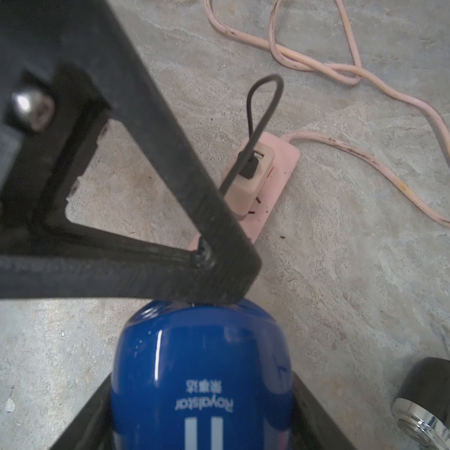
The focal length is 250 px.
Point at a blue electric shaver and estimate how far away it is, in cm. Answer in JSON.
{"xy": [201, 374], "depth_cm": 6.7}
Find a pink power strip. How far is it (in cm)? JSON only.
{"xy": [282, 161], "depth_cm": 25.1}
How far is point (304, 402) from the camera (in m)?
0.07
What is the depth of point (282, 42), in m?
0.32
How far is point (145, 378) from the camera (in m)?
0.07
